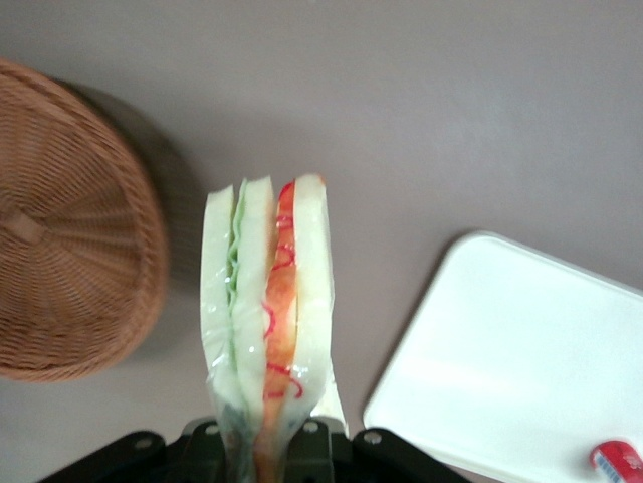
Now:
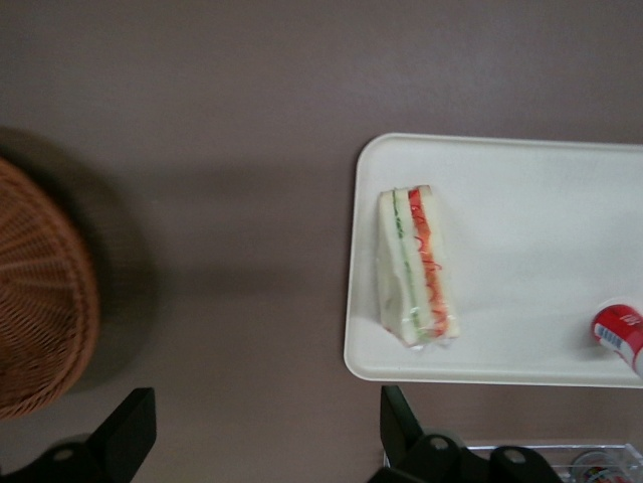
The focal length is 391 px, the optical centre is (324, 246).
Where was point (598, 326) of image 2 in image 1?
[599, 455]
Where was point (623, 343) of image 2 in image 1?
[621, 481]
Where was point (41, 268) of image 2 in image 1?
[107, 245]
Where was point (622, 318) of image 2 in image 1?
[625, 458]
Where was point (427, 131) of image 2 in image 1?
[522, 241]
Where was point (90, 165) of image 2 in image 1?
[193, 162]
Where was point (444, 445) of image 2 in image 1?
on the gripper
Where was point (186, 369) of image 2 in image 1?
hidden
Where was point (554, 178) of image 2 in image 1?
[612, 317]
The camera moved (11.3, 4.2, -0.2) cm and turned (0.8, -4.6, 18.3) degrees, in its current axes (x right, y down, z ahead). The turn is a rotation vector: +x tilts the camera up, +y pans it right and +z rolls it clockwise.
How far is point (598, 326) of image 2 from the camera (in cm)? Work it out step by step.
In image 1: (599, 455)
Lens distortion: small
Without the rotation = (599, 455) rotated by (-0.8, 4.6, -18.3) degrees = (709, 367)
Shift in x = 709 - 598 = 111 px
Pixels from centre = 709 - 324 = 385 px
Depth = (focal length * move right - pixels from centre * move ahead) / shift = (391 * 11.3 - 385 * (-0.2)) / 111 = (4418.3 - (-77)) / 111 = 4495.3 / 111 = 40.5 cm
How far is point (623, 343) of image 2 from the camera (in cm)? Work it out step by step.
In image 1: (621, 481)
Lens distortion: small
Without the rotation = (621, 481) rotated by (-0.8, 4.6, -18.3) degrees = (743, 387)
Shift in x = 743 - 623 = 120 px
Pixels from centre = 743 - 324 = 419 px
Depth = (focal length * move right - pixels from centre * move ahead) / shift = (391 * 11.3 - 419 * (-0.2)) / 120 = (4418.3 - (-83.8)) / 120 = 4502.1 / 120 = 37.5 cm
